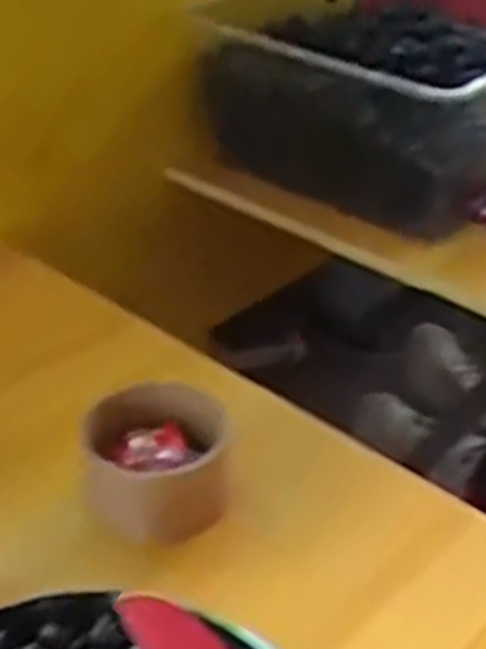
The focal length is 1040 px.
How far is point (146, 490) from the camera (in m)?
0.557
